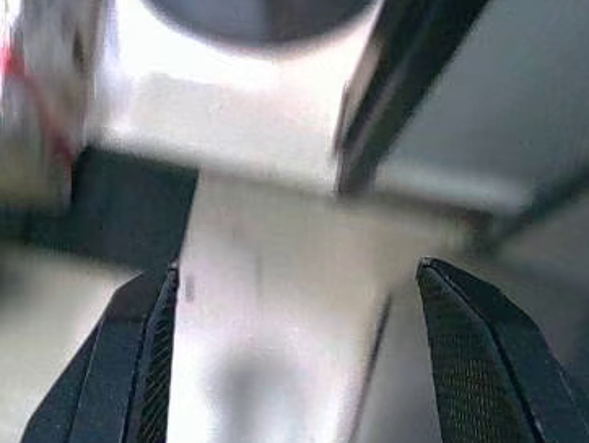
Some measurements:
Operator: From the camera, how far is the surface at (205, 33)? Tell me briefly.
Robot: Roughly 28.3 in from the viewpoint.
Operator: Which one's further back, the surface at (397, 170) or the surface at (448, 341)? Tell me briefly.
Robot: My answer is the surface at (397, 170).
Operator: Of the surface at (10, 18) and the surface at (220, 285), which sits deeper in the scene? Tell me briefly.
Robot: It would be the surface at (220, 285).
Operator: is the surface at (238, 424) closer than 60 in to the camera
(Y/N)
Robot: Y
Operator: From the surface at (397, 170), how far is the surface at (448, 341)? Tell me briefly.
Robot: About 21.0 in apart.
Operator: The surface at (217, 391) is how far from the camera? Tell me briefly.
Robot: Maybe 27.0 in.
